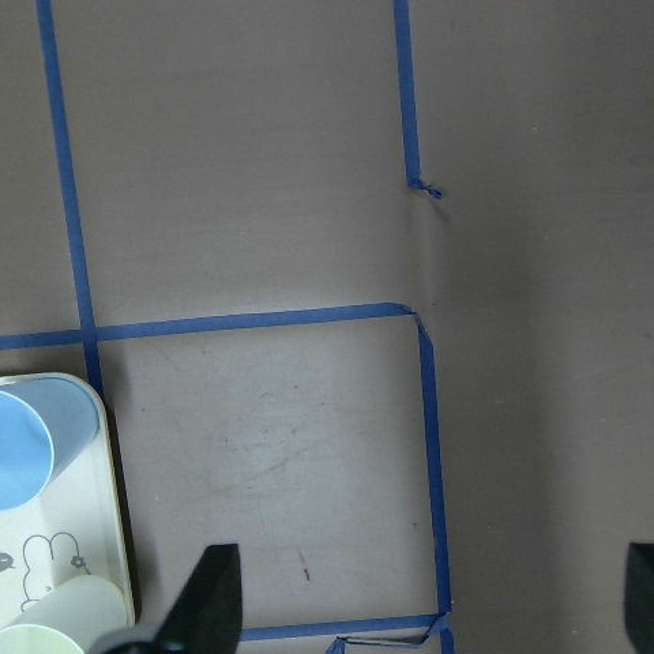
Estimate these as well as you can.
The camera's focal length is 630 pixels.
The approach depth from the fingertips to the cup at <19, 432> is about 28.4 centimetres.
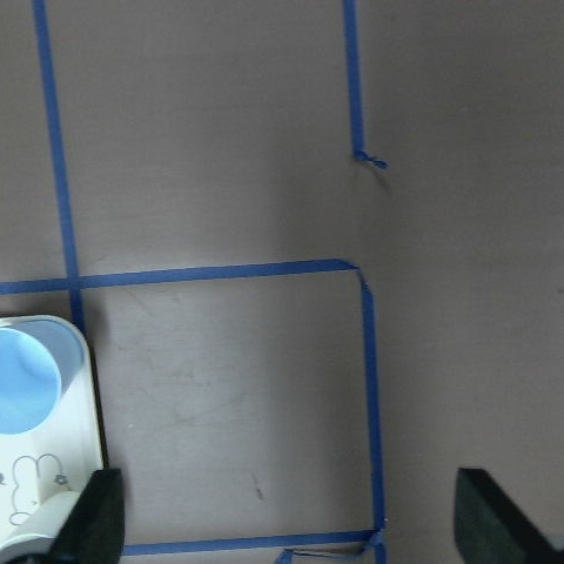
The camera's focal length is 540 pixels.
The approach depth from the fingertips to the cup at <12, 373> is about 27.5 centimetres.
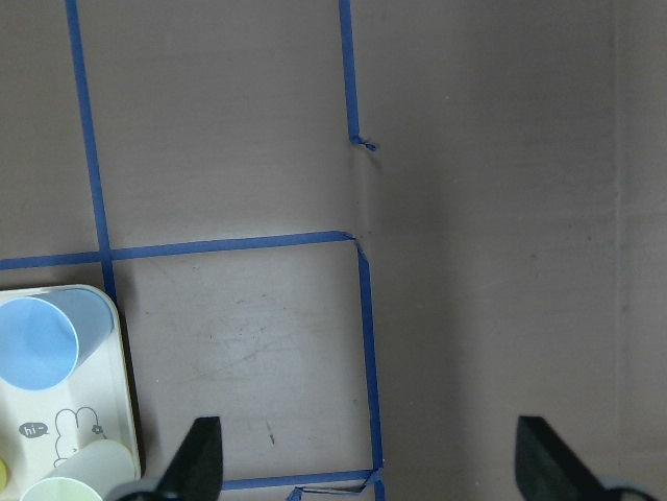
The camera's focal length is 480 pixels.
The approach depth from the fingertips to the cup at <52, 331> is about 28.3 centimetres.
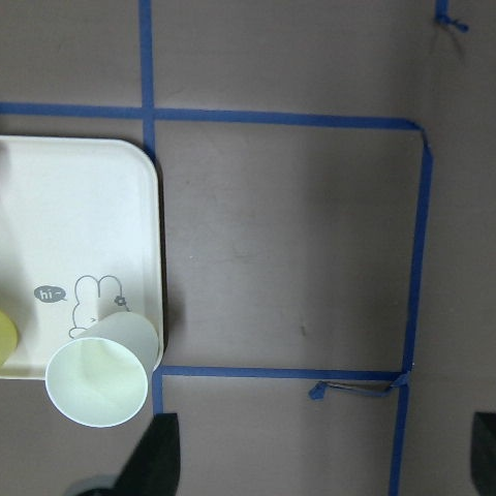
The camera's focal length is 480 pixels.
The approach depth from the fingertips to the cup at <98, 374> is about 26.2 centimetres.
